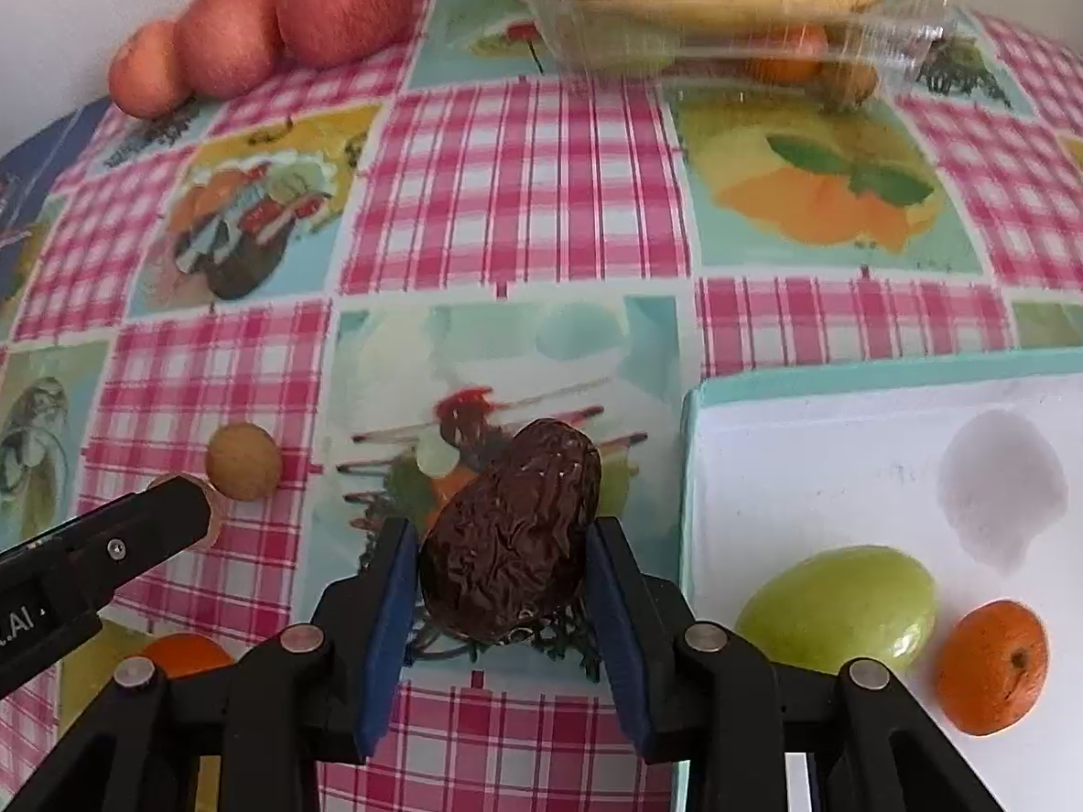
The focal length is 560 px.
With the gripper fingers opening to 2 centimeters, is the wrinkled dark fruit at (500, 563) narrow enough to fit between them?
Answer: No
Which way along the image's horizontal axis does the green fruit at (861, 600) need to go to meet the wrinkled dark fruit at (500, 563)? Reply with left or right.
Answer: Left
